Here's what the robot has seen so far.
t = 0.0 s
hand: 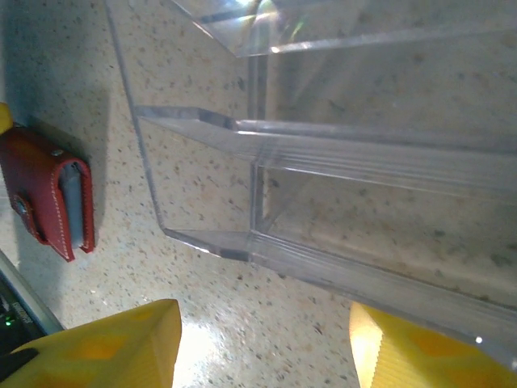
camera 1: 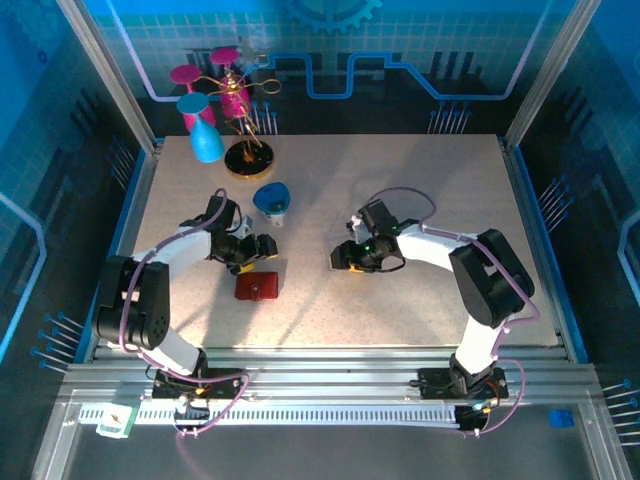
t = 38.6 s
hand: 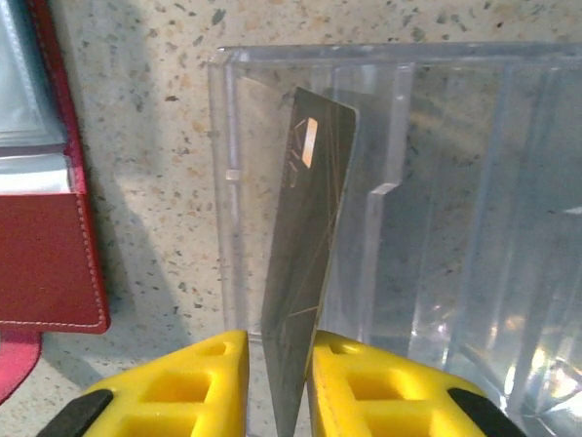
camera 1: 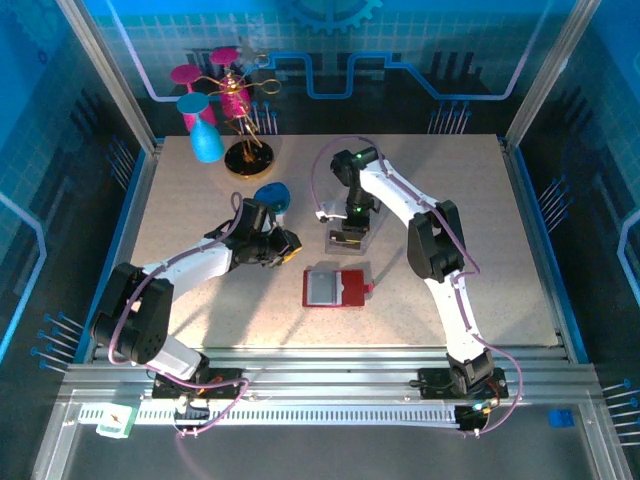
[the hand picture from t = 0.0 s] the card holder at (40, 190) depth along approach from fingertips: 0.117m
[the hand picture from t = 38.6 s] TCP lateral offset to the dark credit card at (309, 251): Right: 0.007m
